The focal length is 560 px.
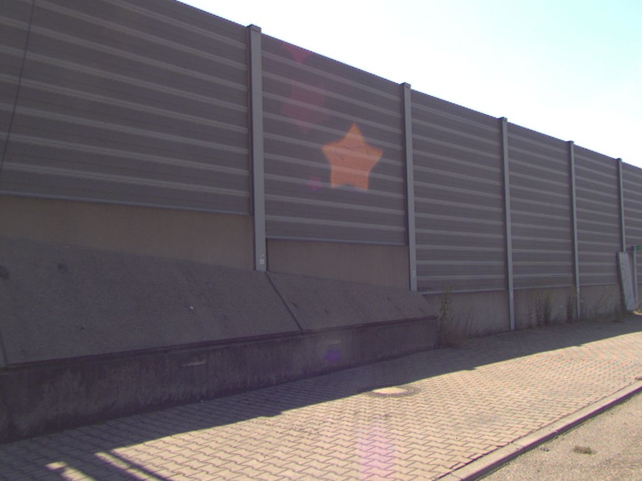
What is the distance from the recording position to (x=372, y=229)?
10.9m

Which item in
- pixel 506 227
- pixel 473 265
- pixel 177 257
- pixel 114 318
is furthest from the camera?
pixel 506 227

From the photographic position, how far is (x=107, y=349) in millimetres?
5767

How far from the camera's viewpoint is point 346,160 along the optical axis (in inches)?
415

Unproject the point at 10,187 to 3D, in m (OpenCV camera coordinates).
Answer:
(-3.62, -0.60, 6.51)

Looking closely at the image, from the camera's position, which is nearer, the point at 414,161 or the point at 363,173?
the point at 363,173

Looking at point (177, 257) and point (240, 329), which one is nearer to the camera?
point (240, 329)

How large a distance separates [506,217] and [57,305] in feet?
37.4

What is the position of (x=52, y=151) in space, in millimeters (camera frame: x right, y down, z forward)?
(-3291, -1045, 6848)

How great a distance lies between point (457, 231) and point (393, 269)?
2.62 metres

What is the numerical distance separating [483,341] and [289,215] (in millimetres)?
5125

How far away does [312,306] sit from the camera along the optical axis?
8730mm

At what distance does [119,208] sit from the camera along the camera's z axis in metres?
7.31

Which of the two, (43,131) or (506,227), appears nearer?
(43,131)

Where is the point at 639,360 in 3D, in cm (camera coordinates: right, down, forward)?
(519, 189, 899)

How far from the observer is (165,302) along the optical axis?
22.6ft

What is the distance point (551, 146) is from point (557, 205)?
65.1 inches

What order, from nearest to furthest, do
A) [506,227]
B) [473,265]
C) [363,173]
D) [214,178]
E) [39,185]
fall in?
[39,185] → [214,178] → [363,173] → [473,265] → [506,227]

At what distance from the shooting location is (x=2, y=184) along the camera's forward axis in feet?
21.1

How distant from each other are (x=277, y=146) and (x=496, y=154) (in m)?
7.16

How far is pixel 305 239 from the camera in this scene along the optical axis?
31.2ft

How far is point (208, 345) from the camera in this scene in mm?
6798

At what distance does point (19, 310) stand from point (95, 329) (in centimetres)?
76
